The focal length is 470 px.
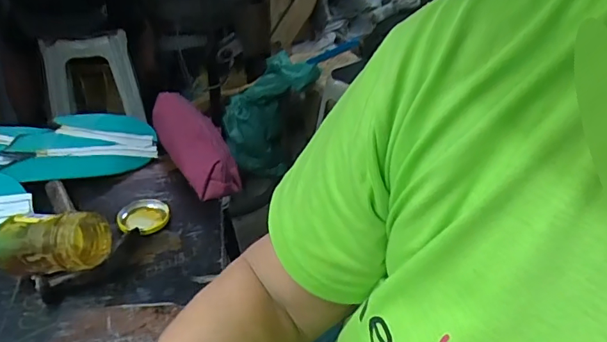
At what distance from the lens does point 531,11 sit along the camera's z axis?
20.2cm

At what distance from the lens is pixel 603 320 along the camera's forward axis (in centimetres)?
17.1

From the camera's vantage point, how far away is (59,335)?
41.7cm

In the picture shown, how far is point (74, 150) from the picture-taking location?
65.3 cm

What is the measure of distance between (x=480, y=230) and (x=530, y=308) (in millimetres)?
36

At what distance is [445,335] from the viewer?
0.214 m

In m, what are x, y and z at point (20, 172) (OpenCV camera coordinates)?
(-0.360, 0.002, 0.597)

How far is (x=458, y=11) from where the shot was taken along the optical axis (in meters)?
0.217

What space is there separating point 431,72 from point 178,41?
189.2 cm

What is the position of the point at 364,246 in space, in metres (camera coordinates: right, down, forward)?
(0.034, 0.042, 0.262)

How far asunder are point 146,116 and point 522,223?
2.044 m

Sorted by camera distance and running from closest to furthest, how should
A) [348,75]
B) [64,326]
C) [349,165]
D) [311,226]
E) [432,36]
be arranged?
[432,36] → [349,165] → [311,226] → [64,326] → [348,75]

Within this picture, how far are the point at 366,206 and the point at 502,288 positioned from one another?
0.259 ft

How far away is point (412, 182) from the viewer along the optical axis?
8.76 inches

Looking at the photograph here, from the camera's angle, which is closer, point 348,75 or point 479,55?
point 479,55

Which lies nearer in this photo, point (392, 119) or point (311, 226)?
point (392, 119)

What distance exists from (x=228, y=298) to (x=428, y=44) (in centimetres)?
22.2

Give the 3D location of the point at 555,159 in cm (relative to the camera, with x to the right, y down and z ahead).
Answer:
(9.8, -0.5, 18.2)

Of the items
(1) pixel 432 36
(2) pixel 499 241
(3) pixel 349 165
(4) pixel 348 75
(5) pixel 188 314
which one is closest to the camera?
(2) pixel 499 241

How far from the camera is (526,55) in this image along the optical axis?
0.648ft

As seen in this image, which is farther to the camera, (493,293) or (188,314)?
(188,314)

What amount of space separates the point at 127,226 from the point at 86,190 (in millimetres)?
98

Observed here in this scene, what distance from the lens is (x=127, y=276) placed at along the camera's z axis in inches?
19.72
